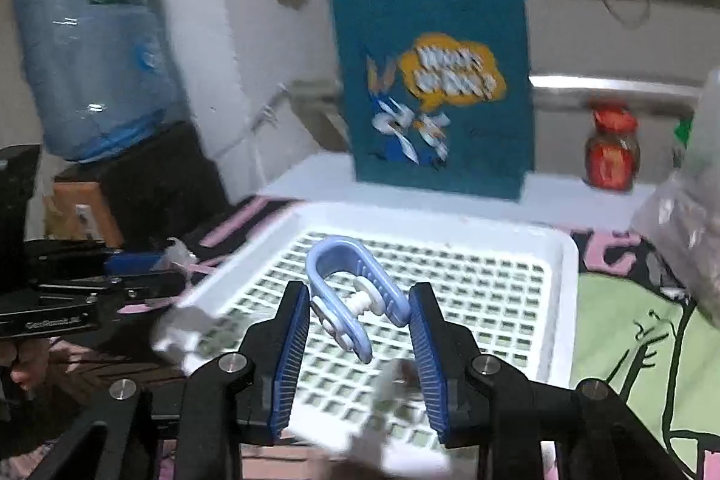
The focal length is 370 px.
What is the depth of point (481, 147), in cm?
46.7
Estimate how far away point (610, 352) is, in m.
0.22
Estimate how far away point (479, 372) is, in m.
0.07
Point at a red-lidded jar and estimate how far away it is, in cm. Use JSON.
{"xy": [611, 148], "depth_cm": 40.1}
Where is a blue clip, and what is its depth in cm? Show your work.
Position in the image: (338, 253)
Edge pixels: (320, 322), (382, 268)
Size in pixels = sqrt((382 - 320)^2 + (322 - 268)^2) = 82 px
Physical size: about 2.8 cm
Depth = focal length * physical size / size in pixels = 370 * 2.8 / 82 = 12.6 cm
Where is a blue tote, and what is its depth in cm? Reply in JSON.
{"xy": [432, 52], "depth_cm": 45.5}
